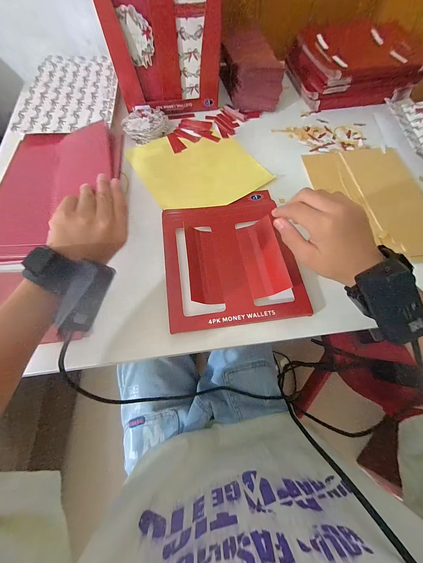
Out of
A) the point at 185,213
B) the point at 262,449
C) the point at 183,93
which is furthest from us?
the point at 183,93

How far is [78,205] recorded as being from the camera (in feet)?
0.685

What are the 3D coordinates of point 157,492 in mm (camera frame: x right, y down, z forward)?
(-57, 224, 220)

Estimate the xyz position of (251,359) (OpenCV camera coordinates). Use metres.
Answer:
(0.073, 0.145, 0.386)

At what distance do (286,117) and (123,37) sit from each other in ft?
1.129

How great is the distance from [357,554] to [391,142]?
24.41 inches

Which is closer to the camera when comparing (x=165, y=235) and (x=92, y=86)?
(x=165, y=235)

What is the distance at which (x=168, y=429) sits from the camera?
34.8cm

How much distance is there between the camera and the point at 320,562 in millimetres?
136

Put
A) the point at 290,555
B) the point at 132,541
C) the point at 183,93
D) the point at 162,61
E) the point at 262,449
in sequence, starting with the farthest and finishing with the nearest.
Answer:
the point at 183,93
the point at 162,61
the point at 262,449
the point at 132,541
the point at 290,555

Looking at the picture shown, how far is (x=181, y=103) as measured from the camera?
45.6 cm

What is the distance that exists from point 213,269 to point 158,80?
40.8cm

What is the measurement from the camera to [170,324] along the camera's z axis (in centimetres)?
27.8

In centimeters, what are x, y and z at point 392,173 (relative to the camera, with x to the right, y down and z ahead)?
(36.7, -21.9, 42.3)

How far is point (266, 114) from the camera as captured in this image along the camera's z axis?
0.471 m

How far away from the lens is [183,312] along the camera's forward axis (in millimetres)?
284

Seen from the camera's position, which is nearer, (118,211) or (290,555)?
(290,555)

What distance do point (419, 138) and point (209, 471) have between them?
0.667m

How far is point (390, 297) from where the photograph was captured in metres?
0.172

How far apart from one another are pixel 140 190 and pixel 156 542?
0.440 m

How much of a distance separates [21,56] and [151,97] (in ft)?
1.318

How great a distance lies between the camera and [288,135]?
0.447 m

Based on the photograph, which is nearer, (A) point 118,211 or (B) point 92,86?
(A) point 118,211
